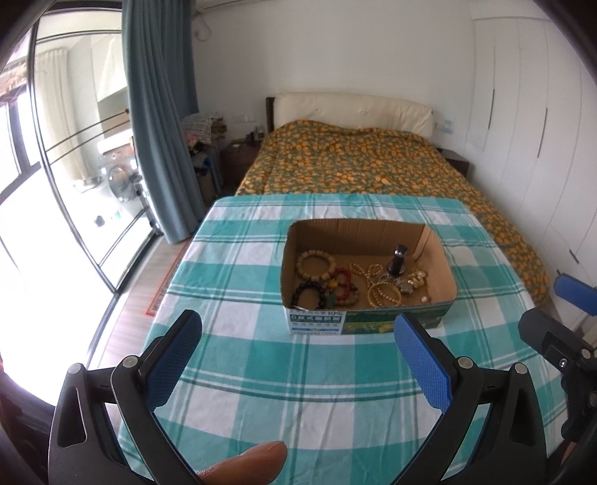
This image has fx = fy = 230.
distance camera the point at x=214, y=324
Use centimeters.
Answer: 38.2 cm
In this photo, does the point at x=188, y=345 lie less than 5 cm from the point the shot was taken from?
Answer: no
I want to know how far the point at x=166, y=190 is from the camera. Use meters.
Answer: 1.495 m
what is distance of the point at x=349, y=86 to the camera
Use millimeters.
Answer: 1867 mm
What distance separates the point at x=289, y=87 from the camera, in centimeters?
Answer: 191.3 cm
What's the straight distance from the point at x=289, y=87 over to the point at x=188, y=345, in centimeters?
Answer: 246.1 cm
